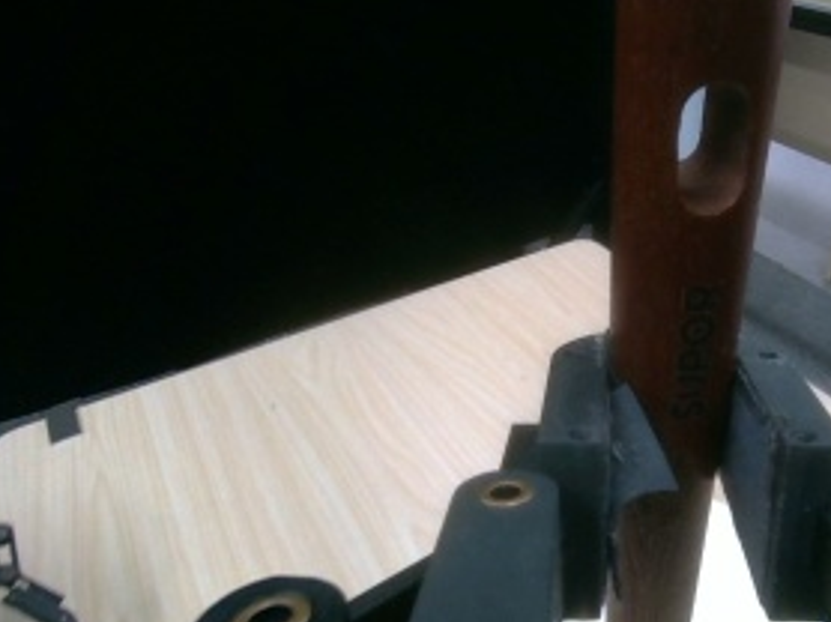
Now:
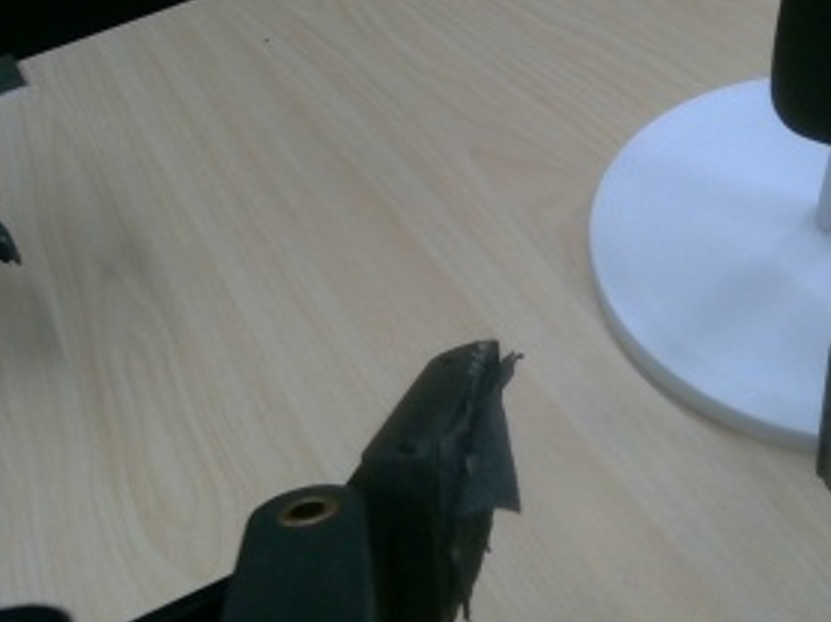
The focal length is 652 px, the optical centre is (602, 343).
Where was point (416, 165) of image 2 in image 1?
[372, 540]
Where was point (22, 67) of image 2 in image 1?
[80, 414]
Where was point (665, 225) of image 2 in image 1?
hidden
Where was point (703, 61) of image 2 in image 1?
hidden
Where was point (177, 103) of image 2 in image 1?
[197, 461]
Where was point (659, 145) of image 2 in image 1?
hidden
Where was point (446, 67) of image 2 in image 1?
[406, 447]
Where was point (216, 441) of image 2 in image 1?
out of view
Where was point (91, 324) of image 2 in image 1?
out of view
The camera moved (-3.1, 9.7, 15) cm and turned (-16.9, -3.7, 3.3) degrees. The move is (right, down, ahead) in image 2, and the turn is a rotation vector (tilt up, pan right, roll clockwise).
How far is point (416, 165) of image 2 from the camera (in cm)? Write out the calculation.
Match in image 1: (372, 540)
Lens distortion: small
Without the rotation = (372, 540) rotated by (16.9, 3.7, -3.3) degrees = (433, 351)
Parallax in y = 351 - 165 = 186 px
Pixels from centre = 351 - 343 = 8 px
Depth = (focal length * move down - pixels from centre * move ahead) / parallax = (652 * 9.7 - 8 * 15) / 186 = (6324.4 - 120) / 186 = 6204.4 / 186 = 33.4 cm
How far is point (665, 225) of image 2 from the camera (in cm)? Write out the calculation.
Match in image 1: hidden, so can't triangulate
Depth by eye: about 28.0 cm
